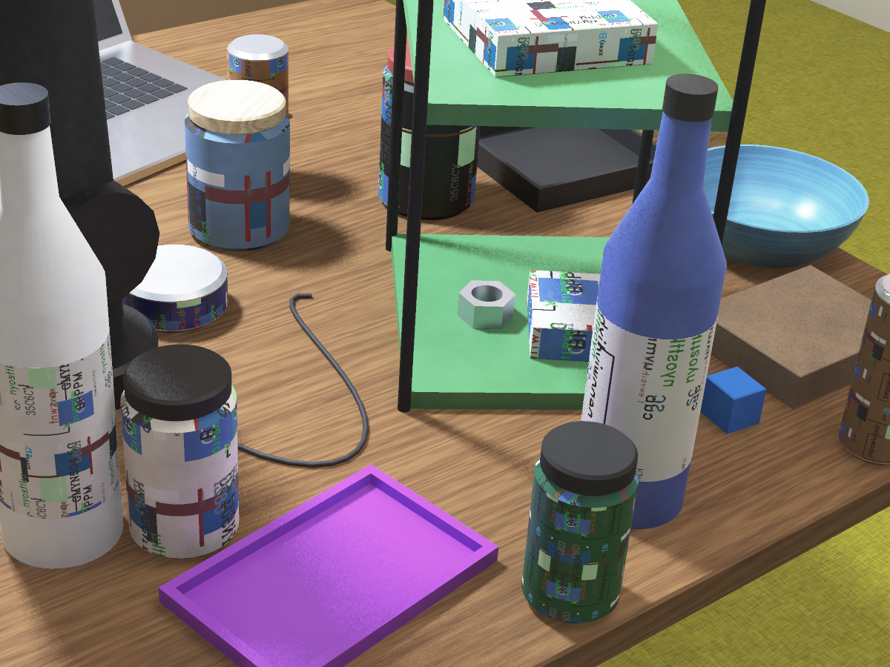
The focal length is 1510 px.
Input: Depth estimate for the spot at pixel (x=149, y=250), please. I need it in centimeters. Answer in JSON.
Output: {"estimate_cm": 104.4}
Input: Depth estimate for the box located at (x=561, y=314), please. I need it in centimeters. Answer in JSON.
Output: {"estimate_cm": 114.1}
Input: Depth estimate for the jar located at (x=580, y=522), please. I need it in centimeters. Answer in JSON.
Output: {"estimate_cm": 87.2}
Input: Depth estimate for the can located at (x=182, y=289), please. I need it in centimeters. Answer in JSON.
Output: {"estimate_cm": 115.6}
